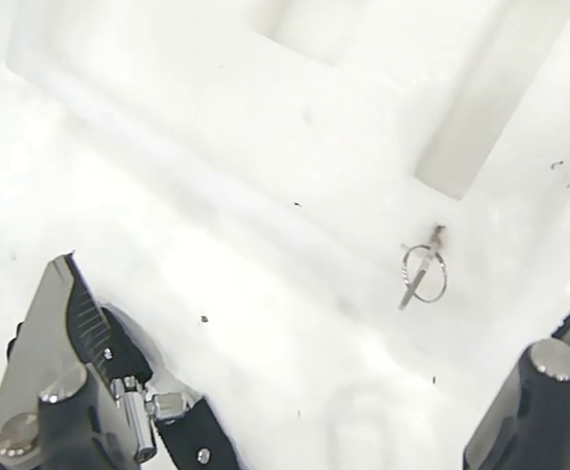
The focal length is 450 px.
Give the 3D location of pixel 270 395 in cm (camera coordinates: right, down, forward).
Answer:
(-1.0, 9.1, 25.8)

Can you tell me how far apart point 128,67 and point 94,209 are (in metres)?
0.106

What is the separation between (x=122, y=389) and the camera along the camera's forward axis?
0.267 m

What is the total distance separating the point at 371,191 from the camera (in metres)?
0.183

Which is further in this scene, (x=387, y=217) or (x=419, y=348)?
(x=419, y=348)

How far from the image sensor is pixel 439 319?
0.210m

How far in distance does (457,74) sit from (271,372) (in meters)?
0.182

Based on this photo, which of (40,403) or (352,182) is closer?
(40,403)

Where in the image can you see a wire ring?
(425, 274)

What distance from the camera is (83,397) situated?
84 millimetres

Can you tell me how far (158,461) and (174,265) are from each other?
0.137 m

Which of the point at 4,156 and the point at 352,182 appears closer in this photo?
the point at 352,182

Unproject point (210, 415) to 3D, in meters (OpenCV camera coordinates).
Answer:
(-0.046, 0.107, 0.272)

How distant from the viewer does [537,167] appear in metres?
0.156

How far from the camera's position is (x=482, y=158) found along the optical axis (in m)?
0.165

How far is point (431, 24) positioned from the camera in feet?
0.551

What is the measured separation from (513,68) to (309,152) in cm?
8.8

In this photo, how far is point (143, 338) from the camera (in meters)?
0.295
